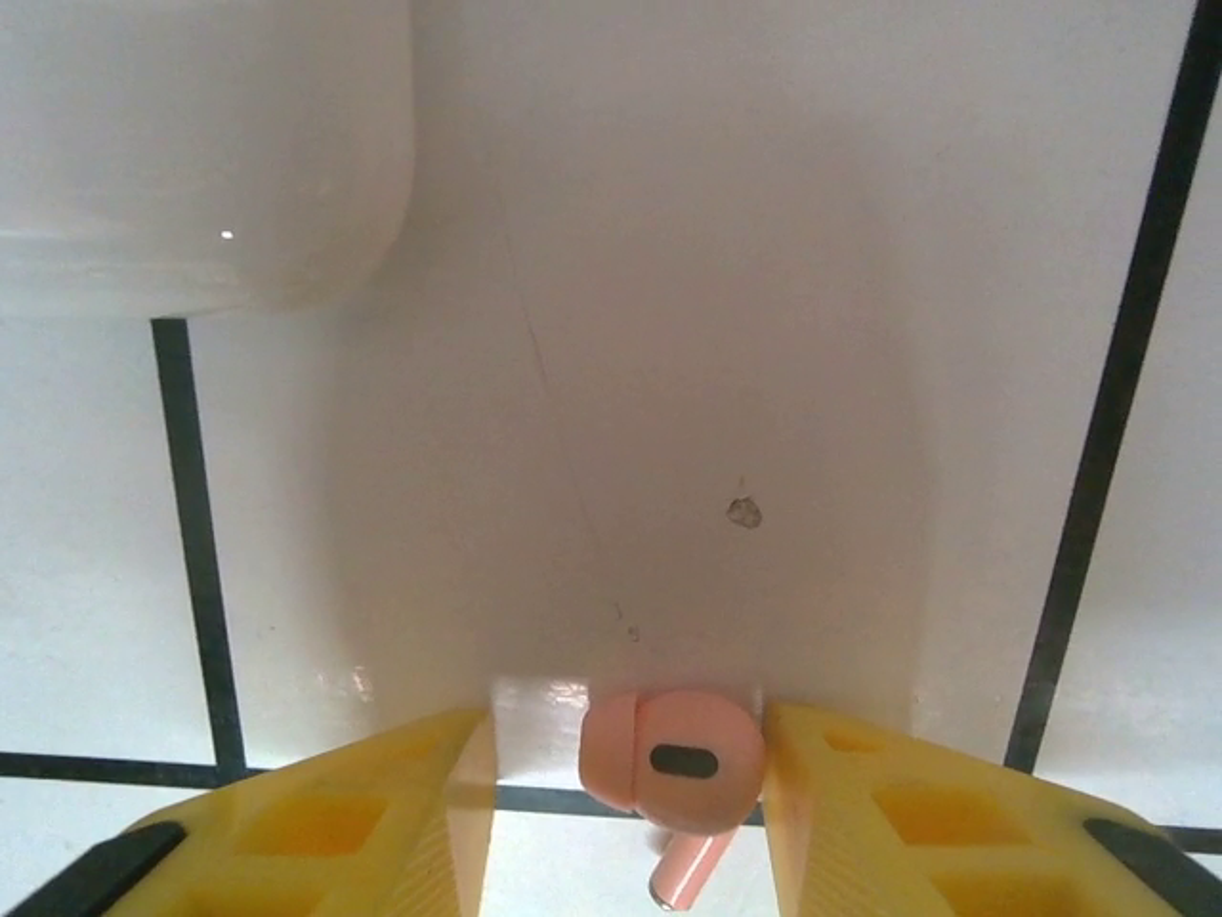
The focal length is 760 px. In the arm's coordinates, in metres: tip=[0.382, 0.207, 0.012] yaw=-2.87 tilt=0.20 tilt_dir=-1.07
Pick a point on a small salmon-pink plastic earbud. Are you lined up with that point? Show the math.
Small salmon-pink plastic earbud: at (673, 761)
Where the gripper would land: (627, 744)
Error right in the picture ≈ 0.004 m
Error up in the picture ≈ 0.005 m, after correcting for the viewing angle (in raw pixels, the point is below the landing spot)
Picture right, in the arm's axes = (cos(yaw), sin(yaw)) = (cos(-2.87), sin(-2.87)) = (-0.963, -0.268)
Picture up, in the arm's axes = (-sin(yaw), cos(yaw)) = (0.268, -0.963)
Move = error right × picture right + error up × picture up = 0.004 × (-0.963, -0.268) + 0.005 × (0.268, -0.963) = (-0.003, -0.006) m
New position = tip + move = (0.382, 0.207) + (-0.003, -0.006) = (0.379, 0.201) m
Length of the move = √((-0.003)² + (-0.006)²) = 0.007 m
Lined up (within 0.02 m)? 0.007 < 0.02, so yes
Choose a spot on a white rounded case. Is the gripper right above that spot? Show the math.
White rounded case: at (193, 153)
Where the gripper would land: (627, 744)
Error right in the picture ≈ -0.042 m
Error up in the picture ≈ 0.069 m
Picture right, in the arm's axes = (cos(yaw), sin(yaw)) = (cos(-2.87), sin(-2.87)) = (-0.963, -0.268)
Picture up, in the arm's axes = (-sin(yaw), cos(yaw)) = (0.268, -0.963)
Move = error right × picture right + error up × picture up = -0.042 × (-0.963, -0.268) + 0.069 × (0.268, -0.963) = (0.059, -0.055) m
New position = tip + move = (0.382, 0.207) + (0.059, -0.055) = (0.441, 0.152) m
Length of the move = √(0.059² + (-0.055)²) = 0.081 m
Lined up (within 0.02 m)? 0.081 ≥ 0.02, so no
